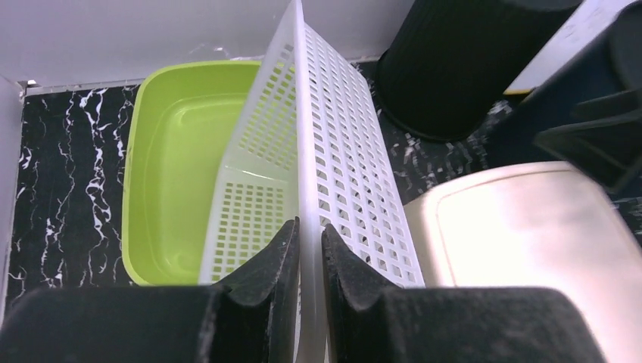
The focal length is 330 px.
What is the distance between the camera and pixel <207, 141>? In meters, please. Just the number.
0.552

Identify the one closer to the camera: pixel <165, 317> or pixel <203, 169>.
pixel <165, 317>

nearer the camera? pixel <530, 110> or pixel <445, 282>
pixel <445, 282>

How far away does pixel <384, 336> sit from the point where this was shot? In meters, please. Just the number.
0.032

What is the distance between pixel <445, 282> and pixel <165, 317>, measured point to point? In meters, please. Just the number.
0.341

Say the depth of pixel <40, 166>. In meters, please. Just the number.
0.516

